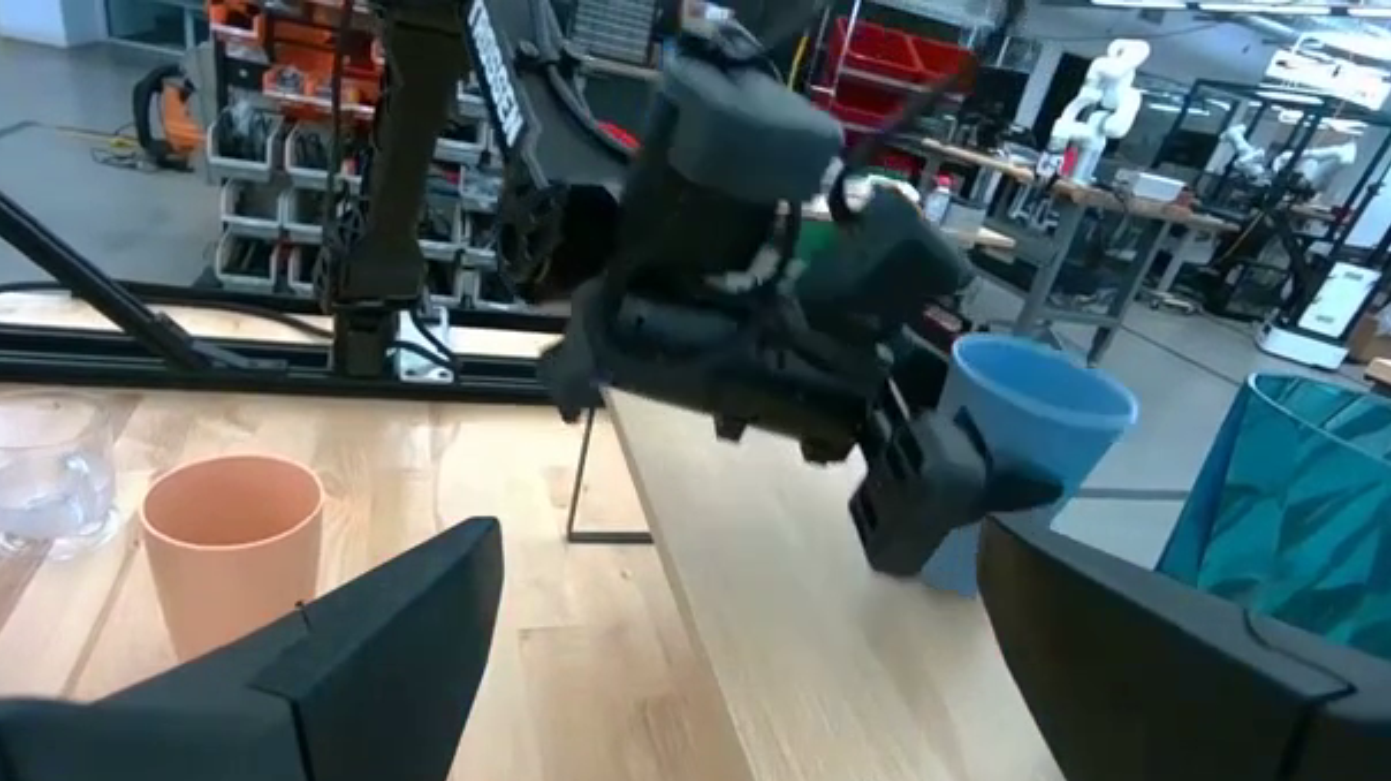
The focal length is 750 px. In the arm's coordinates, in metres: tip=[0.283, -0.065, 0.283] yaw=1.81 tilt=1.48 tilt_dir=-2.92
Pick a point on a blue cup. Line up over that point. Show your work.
Blue cup: at (1060, 436)
Where the gripper would land: below the image
Gap right in the image ≈ 0.152 m
Gap up in the image ≈ 0.166 m
Image right, in the arm's axes = (cos(yaw), sin(yaw)) = (cos(1.81), sin(1.81)) = (-0.237, 0.972)
Image up, in the arm's axes = (-sin(yaw), cos(yaw)) = (-0.972, -0.237)
Move = gap right × image right + gap up × image up = 0.152 × (-0.237, 0.972) + 0.166 × (-0.972, -0.237) = (-0.197, 0.108) m
Target = tip + move = (0.283, -0.065) + (-0.197, 0.108) = (0.086, 0.043) m
Length of the move = √((-0.197)² + 0.108²) = 0.225 m
Lined up to begin with (within 0.02 m)? 0.225 ≥ 0.02, so no
